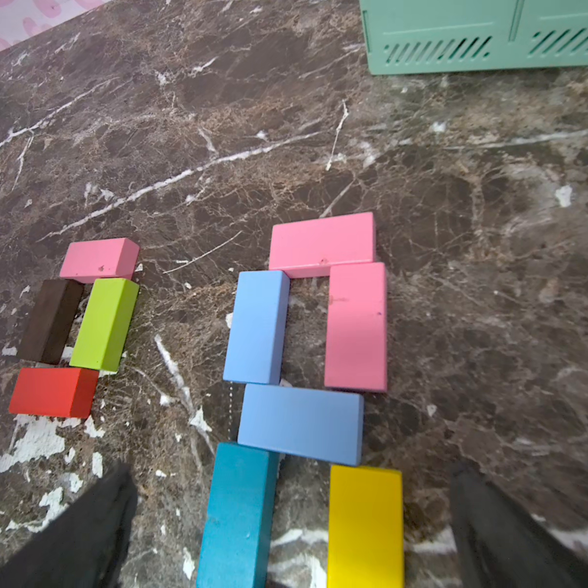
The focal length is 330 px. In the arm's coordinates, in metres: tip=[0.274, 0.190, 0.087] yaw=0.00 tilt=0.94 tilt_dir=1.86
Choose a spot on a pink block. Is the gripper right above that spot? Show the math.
Pink block: pixel (357, 335)
Spot straight below the gripper: (340, 472)
Gap right in the image ≈ 0.012 m
Gap up in the image ≈ 0.057 m
Image right, in the arm's axes = (cos(yaw), sin(yaw)) = (cos(0.00), sin(0.00)) = (1.000, 0.000)
Image up, in the arm's axes = (-sin(yaw), cos(yaw)) = (0.000, 1.000)
Move = gap right × image right + gap up × image up = 0.012 × (1.000, 0.000) + 0.057 × (0.000, 1.000) = (0.012, 0.057) m
Target = tip + move = (0.274, 0.190) + (0.012, 0.057) = (0.286, 0.247) m
Distance to move = √(0.012² + 0.057²) = 0.058 m
Lined up (within 0.02 m)? 0.058 ≥ 0.02, so no
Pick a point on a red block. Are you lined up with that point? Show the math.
Red block: pixel (53, 390)
Spot straight below the gripper: (340, 472)
Gap right in the image ≈ -0.194 m
Gap up in the image ≈ 0.041 m
Image right, in the arm's axes = (cos(yaw), sin(yaw)) = (cos(0.00), sin(0.00)) = (1.000, 0.000)
Image up, in the arm's axes = (-sin(yaw), cos(yaw)) = (0.000, 1.000)
Move = gap right × image right + gap up × image up = -0.194 × (1.000, 0.000) + 0.041 × (0.000, 1.000) = (-0.194, 0.041) m
Target = tip + move = (0.274, 0.190) + (-0.194, 0.041) = (0.080, 0.231) m
Distance to move = √((-0.194)² + 0.041²) = 0.198 m
Lined up (within 0.02 m)? 0.198 ≥ 0.02, so no
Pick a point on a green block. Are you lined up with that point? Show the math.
Green block: pixel (99, 346)
Spot straight below the gripper: (340, 472)
Gap right in the image ≈ -0.161 m
Gap up in the image ≈ 0.067 m
Image right, in the arm's axes = (cos(yaw), sin(yaw)) = (cos(0.00), sin(0.00)) = (1.000, 0.000)
Image up, in the arm's axes = (-sin(yaw), cos(yaw)) = (0.000, 1.000)
Move = gap right × image right + gap up × image up = -0.161 × (1.000, 0.000) + 0.067 × (0.000, 1.000) = (-0.161, 0.067) m
Target = tip + move = (0.274, 0.190) + (-0.161, 0.067) = (0.113, 0.257) m
Distance to move = √((-0.161)² + 0.067²) = 0.174 m
Lined up (within 0.02 m)? 0.174 ≥ 0.02, so no
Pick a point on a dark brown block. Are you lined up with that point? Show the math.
Dark brown block: pixel (60, 292)
Spot straight below the gripper: (340, 472)
Gap right in the image ≈ -0.212 m
Gap up in the image ≈ 0.110 m
Image right, in the arm's axes = (cos(yaw), sin(yaw)) = (cos(0.00), sin(0.00)) = (1.000, 0.000)
Image up, in the arm's axes = (-sin(yaw), cos(yaw)) = (0.000, 1.000)
Move = gap right × image right + gap up × image up = -0.212 × (1.000, 0.000) + 0.110 × (0.000, 1.000) = (-0.212, 0.110) m
Target = tip + move = (0.274, 0.190) + (-0.212, 0.110) = (0.062, 0.300) m
Distance to move = √((-0.212)² + 0.110²) = 0.239 m
Lined up (within 0.02 m)? 0.239 ≥ 0.02, so no
